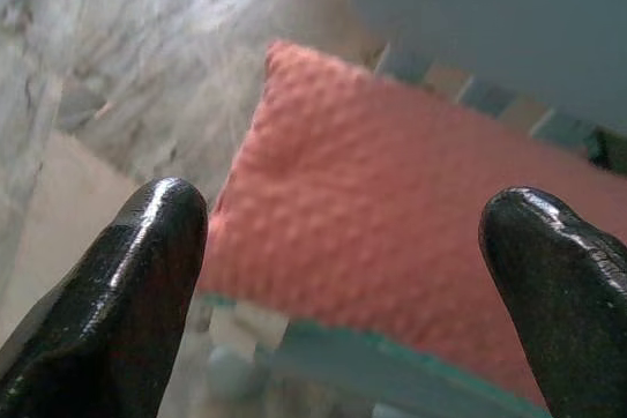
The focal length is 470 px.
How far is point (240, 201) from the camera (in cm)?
37.4
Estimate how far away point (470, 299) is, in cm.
34.3
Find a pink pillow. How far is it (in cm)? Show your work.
Position in the image: (363, 178)
Opposite edges: (412, 347), (491, 120)
Size in pixels = √((491 − 412)² + (347 − 120)²) = 240 px
Actual size ≈ 20.8 cm
Depth = focal length × actual size / size in pixels = 470 × 20.8 / 240 = 40.7 cm
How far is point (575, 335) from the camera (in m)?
0.071
